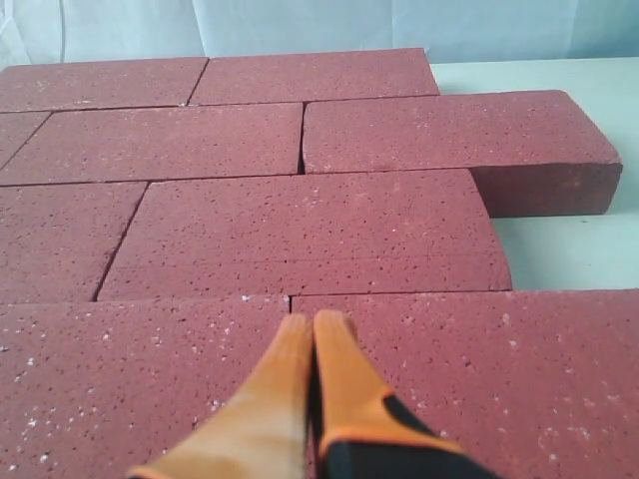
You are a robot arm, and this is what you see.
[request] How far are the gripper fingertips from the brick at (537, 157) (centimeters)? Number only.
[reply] 30.5
